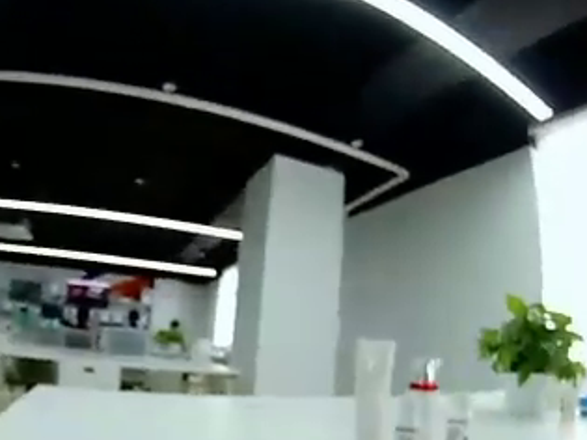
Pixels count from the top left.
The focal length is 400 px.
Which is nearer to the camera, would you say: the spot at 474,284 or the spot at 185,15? spot at 185,15
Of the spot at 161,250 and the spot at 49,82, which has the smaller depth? spot at 49,82
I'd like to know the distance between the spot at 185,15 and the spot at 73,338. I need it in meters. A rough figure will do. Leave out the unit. 3.2
